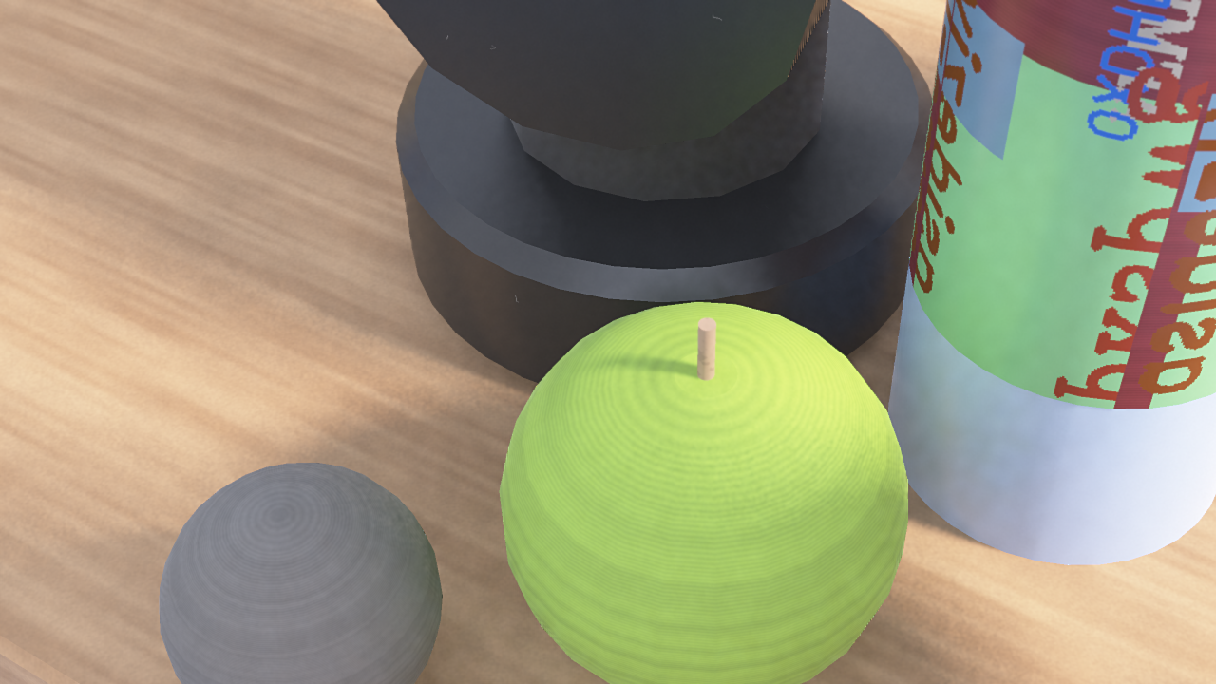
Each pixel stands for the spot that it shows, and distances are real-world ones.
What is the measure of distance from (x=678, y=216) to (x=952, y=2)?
0.243 feet

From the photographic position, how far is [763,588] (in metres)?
0.23

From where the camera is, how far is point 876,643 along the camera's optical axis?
27.1 centimetres

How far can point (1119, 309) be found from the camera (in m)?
0.24

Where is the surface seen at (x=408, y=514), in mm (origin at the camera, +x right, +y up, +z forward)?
(-31, -26, 252)

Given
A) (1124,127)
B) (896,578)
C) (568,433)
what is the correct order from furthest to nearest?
1. (896,578)
2. (568,433)
3. (1124,127)

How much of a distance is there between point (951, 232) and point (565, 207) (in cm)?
7.5

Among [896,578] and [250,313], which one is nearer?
[896,578]

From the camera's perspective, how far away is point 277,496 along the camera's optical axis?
0.790ft

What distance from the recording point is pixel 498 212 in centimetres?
29.5

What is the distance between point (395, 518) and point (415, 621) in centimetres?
1.6

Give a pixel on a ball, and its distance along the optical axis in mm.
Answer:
(300, 583), 233 mm

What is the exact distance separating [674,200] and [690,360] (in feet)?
0.21

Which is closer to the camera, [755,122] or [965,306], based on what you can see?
[965,306]

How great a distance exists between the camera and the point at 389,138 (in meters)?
0.37

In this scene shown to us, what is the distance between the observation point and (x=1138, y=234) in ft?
0.74

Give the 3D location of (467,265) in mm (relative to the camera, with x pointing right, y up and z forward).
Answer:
(-25, 14, 298)

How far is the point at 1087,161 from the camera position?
221mm
